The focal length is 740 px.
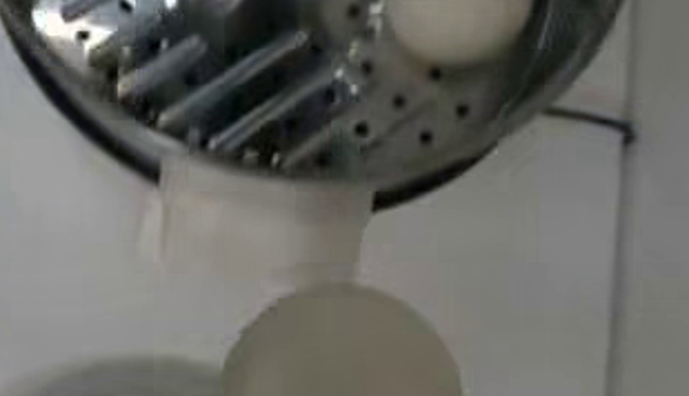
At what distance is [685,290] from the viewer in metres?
0.497

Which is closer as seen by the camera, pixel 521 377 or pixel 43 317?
pixel 43 317

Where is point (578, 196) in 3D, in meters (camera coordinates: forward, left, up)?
(0.537, -0.166, 0.000)

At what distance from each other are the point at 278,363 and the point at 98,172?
0.288 metres

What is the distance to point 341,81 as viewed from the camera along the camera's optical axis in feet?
1.203

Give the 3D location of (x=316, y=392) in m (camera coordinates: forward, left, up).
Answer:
(0.227, 0.009, -0.061)

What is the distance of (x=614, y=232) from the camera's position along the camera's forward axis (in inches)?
21.10

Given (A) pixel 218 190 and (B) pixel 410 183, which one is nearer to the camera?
(A) pixel 218 190

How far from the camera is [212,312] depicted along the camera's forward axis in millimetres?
467

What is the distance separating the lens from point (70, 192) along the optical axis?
0.467 meters

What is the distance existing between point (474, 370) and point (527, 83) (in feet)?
0.713

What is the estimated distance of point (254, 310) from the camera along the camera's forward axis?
0.473 meters

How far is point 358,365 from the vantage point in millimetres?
230

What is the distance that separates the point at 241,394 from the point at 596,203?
37.9cm

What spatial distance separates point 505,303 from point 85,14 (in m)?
0.324

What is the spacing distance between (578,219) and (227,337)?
26.1 cm

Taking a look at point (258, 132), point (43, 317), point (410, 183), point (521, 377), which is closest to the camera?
point (410, 183)

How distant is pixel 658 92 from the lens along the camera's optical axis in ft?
1.813

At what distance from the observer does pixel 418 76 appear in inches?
14.70

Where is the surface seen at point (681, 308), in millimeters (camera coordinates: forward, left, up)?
(495, -222, -74)

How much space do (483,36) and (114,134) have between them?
0.175 metres

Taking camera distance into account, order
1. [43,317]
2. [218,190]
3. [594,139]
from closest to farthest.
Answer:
[218,190] → [43,317] → [594,139]

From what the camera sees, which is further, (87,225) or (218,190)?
(87,225)
